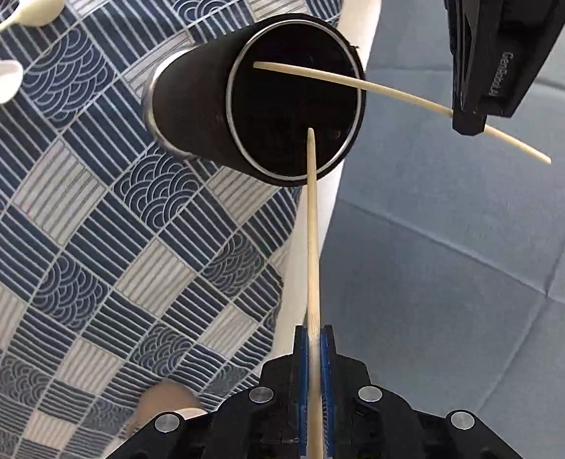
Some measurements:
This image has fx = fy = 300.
**Say the depth of the patterned cloth seen at (61, 239). A rough figure will do. Tell me briefly.**
It's roughly 23 centimeters from the lens.

**Say the depth of the spot at pixel (94, 193). A rough figure will do. Tell me briefly.**
It's roughly 24 centimeters from the lens.

**Say the depth of the spot at pixel (145, 272). A rough figure will do. Tell me briefly.**
It's roughly 30 centimeters from the lens.

**Say the depth of the spot at pixel (515, 266). A rough figure will do. Tell me briefly.**
It's roughly 23 centimeters from the lens.

**Say the depth of the spot at pixel (373, 440). A rough figure will do. Tell me briefly.**
It's roughly 6 centimeters from the lens.

**Say the depth of the spot at pixel (69, 203). A rough figure will do. Tell me briefly.**
It's roughly 23 centimeters from the lens.

**How far is the patterned cloth seen at (61, 239) from the spot at pixel (515, 266)? A rough figure will do. Tell me briefly.**
Just about 44 centimeters.

**depth from camera for the spot at pixel (277, 353)
A rough figure will do. Tell me briefly.**
Its depth is about 50 centimeters.

